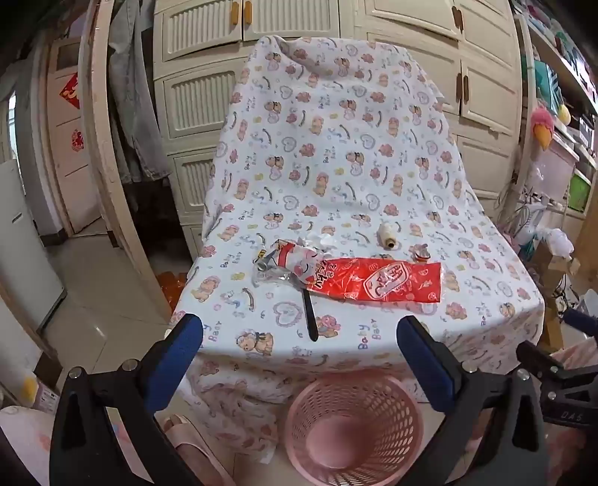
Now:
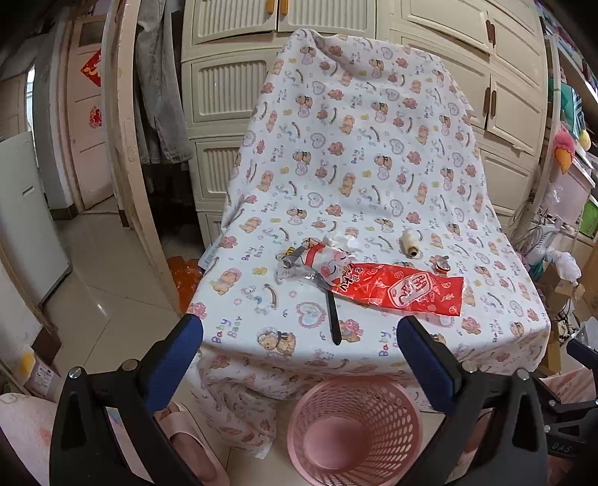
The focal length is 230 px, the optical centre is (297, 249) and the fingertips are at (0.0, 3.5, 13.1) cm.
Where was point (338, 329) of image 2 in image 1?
[314, 325]
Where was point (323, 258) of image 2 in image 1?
[295, 258]
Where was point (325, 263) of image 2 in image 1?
[298, 262]
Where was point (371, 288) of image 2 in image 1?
[346, 283]
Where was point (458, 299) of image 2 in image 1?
[437, 285]
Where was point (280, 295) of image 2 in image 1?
[257, 298]
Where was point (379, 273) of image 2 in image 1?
[353, 267]
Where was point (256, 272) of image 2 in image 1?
[234, 277]
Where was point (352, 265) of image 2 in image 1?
[325, 262]
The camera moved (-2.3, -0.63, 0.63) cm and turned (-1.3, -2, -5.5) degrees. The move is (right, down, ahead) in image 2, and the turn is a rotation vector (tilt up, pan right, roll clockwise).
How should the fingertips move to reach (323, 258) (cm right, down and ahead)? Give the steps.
Same point in image 1: (295, 258)
Lens distortion: small
With the camera's turn undone = (295, 258) rotated by (1.3, 2, 5.5) degrees = (302, 253)
Parallax in x = 302 - 323 = -21 px
Pixels from centre = 302 - 297 = 5 px
Depth = (focal length × move right - pixels from centre × move ahead) / parallax = (230 × (-2.3) - 5 × 0.63) / (-21) = (-529 - 3.15) / (-21) = -532.15 / (-21) = 25.3 cm
Right of the camera = (x - centre x) × depth / focal length = (323 - 297) × 25.3 / 230 = 2.9 cm
Down from the camera = (y - centre y) × depth / focal length = (258 - 249) × 25.3 / 230 = 1.0 cm
Offset = (right, down, depth) - fingertips = (2.9, 1.0, 25.3) - (0.0, 3.5, 13.1) = (2.9, -2.5, 12.2) cm
Would the fingertips close on that exact spot? no
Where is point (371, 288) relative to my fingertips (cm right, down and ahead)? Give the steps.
Same point in image 1: (346, 283)
Lens distortion: too large to triangulate
Depth by eye ≈ 25.1 cm
Right of the camera ≈ 8.4 cm
Down from the camera ≈ 4.5 cm
Offset = (right, down, depth) - fingertips = (8.4, 4.5, 25.1) - (0.0, 3.5, 13.1) = (8.4, 1.0, 12.0) cm
Would the fingertips close on that exact spot? no
